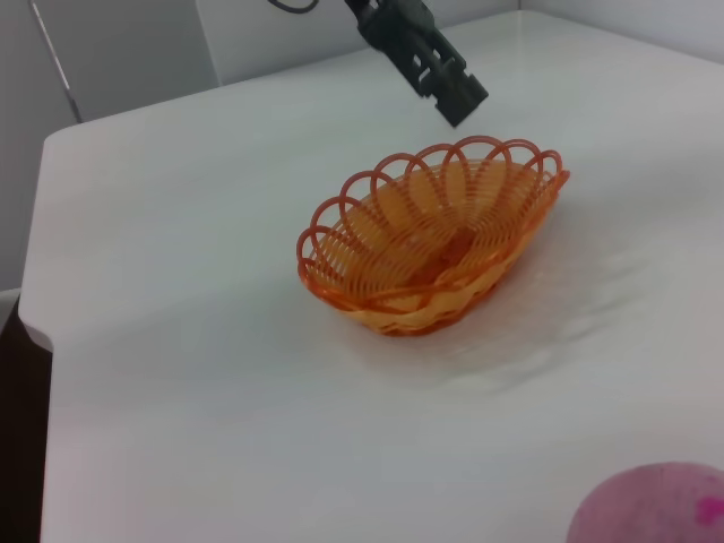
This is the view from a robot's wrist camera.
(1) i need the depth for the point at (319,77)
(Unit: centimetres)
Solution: 76.4
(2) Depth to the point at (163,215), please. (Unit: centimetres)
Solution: 52.1
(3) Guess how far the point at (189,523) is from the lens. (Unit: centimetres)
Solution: 27.2
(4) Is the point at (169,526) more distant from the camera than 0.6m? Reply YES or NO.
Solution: NO
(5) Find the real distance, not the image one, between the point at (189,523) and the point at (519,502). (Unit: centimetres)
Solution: 12.8
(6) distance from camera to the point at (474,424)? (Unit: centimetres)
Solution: 29.0
